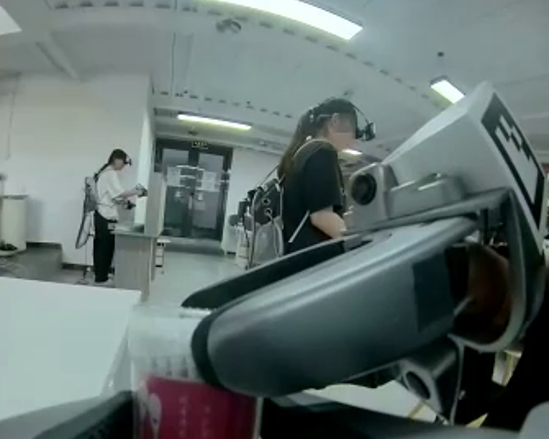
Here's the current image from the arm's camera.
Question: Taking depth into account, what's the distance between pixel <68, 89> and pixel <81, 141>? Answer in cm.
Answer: Roughly 80.2 cm in a straight line.

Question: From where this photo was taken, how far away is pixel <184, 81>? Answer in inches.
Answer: Approximately 129.8 in.

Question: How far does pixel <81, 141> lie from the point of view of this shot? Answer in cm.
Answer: 258.0 cm from the camera.

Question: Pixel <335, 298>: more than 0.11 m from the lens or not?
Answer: no

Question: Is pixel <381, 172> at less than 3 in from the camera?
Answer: no

